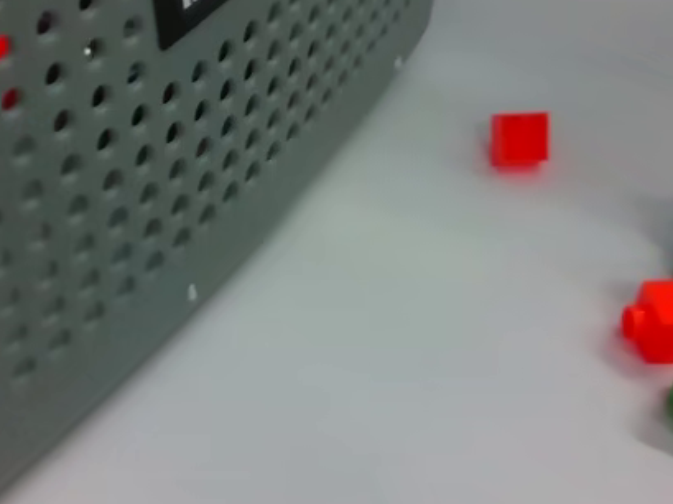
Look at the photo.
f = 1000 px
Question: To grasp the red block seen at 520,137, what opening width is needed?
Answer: Approx. 18 millimeters

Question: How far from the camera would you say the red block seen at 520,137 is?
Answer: Approx. 317 millimeters

